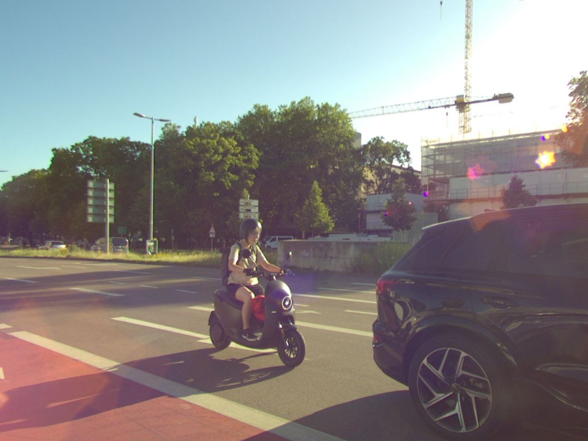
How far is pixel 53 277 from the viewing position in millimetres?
19664

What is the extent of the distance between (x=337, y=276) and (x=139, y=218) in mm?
48704

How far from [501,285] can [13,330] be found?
8.00 meters

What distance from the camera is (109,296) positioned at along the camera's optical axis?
12.6 m

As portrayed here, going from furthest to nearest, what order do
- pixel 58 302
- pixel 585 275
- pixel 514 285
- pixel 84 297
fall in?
pixel 84 297
pixel 58 302
pixel 514 285
pixel 585 275

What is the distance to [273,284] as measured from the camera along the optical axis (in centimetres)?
553

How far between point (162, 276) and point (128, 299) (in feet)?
22.1

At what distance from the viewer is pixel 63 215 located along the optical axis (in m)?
81.0

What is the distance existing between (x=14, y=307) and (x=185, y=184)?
54.3m

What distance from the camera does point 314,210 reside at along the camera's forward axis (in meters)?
41.1

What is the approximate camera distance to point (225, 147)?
2568 inches

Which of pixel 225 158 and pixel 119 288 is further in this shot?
pixel 225 158

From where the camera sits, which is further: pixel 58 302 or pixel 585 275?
pixel 58 302

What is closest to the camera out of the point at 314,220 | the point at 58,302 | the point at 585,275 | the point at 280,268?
the point at 585,275

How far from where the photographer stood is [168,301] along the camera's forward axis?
36.8 feet

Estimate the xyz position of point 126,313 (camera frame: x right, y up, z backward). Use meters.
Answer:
(-3.25, -1.77, -9.57)

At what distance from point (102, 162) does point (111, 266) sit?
57.3 metres

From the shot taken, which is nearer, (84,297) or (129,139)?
(84,297)

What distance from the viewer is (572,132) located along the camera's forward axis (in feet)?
190

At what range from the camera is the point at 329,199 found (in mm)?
77062

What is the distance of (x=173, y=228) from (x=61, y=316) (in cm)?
6085

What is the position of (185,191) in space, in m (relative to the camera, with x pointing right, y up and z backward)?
(-14.15, 3.76, -64.16)

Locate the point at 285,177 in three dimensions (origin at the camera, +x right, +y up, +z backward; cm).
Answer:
(-118, 646, -7395)
